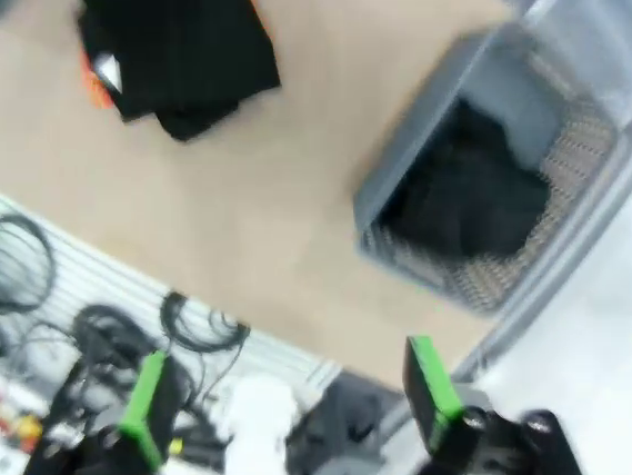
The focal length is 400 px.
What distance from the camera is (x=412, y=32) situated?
0.443m

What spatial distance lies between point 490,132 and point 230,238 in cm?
36.8

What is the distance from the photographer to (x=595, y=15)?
40.46 inches

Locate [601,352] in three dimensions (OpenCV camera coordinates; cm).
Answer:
(110.8, 43.1, 124.4)

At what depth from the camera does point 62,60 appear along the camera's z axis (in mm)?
430

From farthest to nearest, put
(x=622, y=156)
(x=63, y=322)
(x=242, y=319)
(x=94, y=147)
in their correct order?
(x=622, y=156) > (x=63, y=322) > (x=242, y=319) > (x=94, y=147)

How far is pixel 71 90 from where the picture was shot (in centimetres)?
44.9

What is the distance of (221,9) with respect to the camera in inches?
13.42

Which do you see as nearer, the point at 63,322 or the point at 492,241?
the point at 492,241

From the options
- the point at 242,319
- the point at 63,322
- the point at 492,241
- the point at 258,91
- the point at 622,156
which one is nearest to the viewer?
the point at 258,91

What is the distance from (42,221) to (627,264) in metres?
1.934

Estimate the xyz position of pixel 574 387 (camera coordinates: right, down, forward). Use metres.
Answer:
(1.014, 0.574, 1.272)

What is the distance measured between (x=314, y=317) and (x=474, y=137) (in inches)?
13.78

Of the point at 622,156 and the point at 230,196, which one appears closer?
the point at 230,196

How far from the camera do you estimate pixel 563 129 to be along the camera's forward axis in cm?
48.4

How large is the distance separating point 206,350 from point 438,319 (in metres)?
0.469

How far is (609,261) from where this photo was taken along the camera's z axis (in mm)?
1407

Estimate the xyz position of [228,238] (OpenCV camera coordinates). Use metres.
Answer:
(-0.121, 0.001, 0.550)

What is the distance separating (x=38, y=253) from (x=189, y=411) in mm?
488

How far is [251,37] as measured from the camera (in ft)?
1.203

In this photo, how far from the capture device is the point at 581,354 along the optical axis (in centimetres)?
132.7

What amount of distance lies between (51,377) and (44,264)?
14.31 inches

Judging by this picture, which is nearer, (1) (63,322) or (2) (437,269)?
(2) (437,269)
